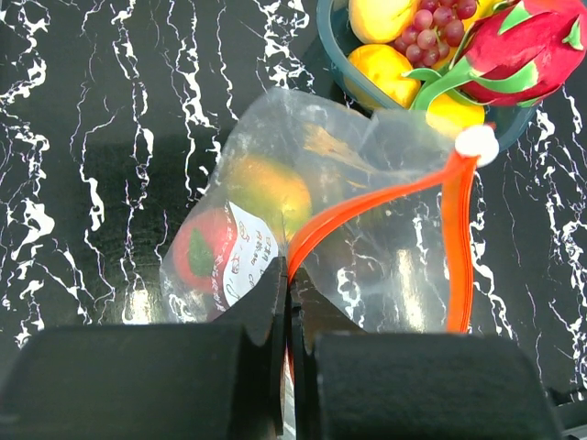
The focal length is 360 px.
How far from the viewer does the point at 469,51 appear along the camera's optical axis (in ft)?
1.082

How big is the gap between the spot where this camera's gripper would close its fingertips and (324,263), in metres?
0.242

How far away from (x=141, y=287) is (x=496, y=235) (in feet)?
1.342

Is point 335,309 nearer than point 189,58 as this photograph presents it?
Yes

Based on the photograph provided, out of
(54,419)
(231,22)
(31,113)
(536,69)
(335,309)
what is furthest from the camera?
(231,22)

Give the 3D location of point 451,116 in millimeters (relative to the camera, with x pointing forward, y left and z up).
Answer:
(363, -160, 109)

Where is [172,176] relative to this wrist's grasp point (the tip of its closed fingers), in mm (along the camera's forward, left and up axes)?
(219, 124, 68)

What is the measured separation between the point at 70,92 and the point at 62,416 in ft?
1.367

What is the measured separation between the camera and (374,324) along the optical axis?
39.1 centimetres

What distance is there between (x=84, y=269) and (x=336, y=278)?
0.252 metres

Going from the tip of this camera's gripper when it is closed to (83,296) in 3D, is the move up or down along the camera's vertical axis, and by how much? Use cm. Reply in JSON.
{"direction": "down", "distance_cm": 5.1}

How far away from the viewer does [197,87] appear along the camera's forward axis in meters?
0.384

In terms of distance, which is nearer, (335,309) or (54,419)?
(54,419)

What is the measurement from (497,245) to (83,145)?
0.476 m

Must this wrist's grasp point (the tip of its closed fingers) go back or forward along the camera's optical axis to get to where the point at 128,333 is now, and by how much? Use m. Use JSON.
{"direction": "back", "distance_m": 0.115}

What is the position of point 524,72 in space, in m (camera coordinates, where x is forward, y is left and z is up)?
(0.302, -0.196, 0.129)

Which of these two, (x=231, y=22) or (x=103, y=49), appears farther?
(x=231, y=22)

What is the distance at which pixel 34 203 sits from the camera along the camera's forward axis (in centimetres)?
34.0

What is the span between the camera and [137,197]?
35.9 centimetres

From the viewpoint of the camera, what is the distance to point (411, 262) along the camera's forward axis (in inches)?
16.06

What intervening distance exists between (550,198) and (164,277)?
477 mm

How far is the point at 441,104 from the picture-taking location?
36.0cm

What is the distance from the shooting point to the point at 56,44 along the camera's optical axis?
36.1cm

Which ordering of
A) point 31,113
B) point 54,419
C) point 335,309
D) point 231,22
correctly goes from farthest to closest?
point 231,22 > point 31,113 > point 335,309 > point 54,419

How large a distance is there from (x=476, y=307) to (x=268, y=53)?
38.1 cm

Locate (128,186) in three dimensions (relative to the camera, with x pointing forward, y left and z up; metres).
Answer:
(0.359, 0.167, 0.037)

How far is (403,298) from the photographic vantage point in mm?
401
